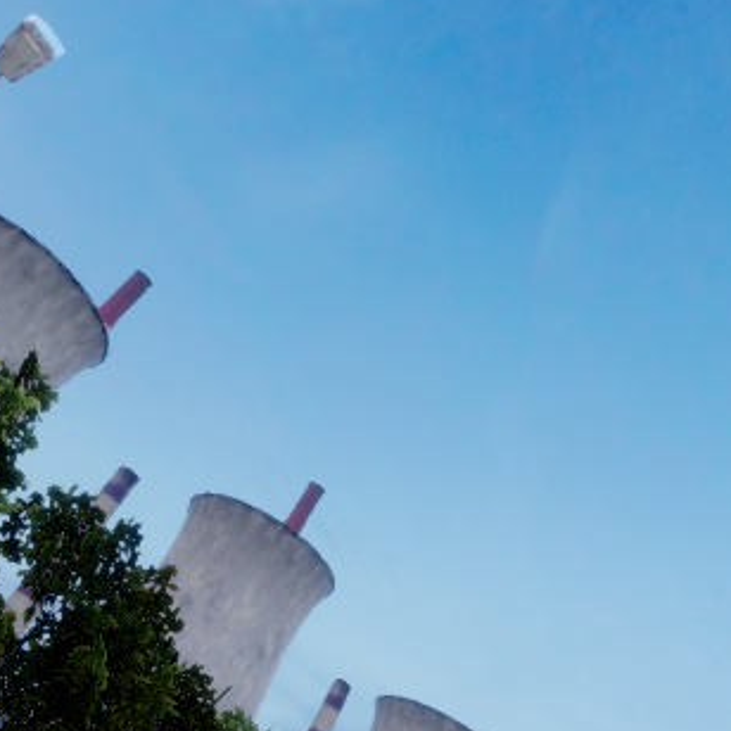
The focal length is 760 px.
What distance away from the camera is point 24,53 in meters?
8.60

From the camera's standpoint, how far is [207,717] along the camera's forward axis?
22062 millimetres

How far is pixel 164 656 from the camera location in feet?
56.5

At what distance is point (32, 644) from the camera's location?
59.4ft

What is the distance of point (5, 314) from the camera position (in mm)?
77407

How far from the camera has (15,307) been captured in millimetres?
78107

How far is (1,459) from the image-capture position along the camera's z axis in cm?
1444
